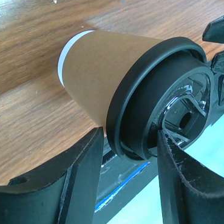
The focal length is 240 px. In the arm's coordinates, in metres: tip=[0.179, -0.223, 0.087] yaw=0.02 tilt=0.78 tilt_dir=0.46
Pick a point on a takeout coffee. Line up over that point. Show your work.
Takeout coffee: pixel (102, 71)
Spot straight below the gripper: (128, 130)
Gap right in the picture ≈ 0.000 m
Gap up in the picture ≈ 0.032 m
Picture right, in the arm's axes = (cos(yaw), sin(yaw)) = (cos(0.02), sin(0.02)) = (1.000, 0.020)
Picture up, in the arm's axes = (-sin(yaw), cos(yaw)) = (-0.020, 1.000)
Move = gap right · picture right + gap up · picture up = 0.000 · (1.000, 0.020) + 0.032 · (-0.020, 1.000) = (-0.001, 0.032) m
Goal = tip + move = (0.179, -0.223) + (-0.001, 0.032) = (0.178, -0.191) m
Distance to move = √((-0.001)² + 0.032²) = 0.032 m
Lined up already (within 0.02 m)? 0.032 ≥ 0.02, so no
